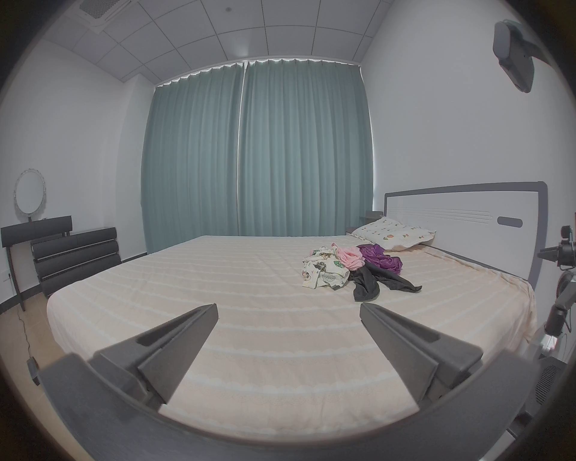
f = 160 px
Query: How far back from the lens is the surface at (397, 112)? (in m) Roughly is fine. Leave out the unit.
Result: 1.11
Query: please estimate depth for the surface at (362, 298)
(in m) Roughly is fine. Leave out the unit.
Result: 0.43
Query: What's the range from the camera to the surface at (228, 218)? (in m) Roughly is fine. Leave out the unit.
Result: 1.87
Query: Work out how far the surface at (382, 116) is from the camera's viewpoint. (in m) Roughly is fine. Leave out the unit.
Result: 1.37
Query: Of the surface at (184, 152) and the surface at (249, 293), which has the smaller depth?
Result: surface at (249, 293)
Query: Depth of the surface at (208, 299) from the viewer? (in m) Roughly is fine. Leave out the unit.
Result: 0.43
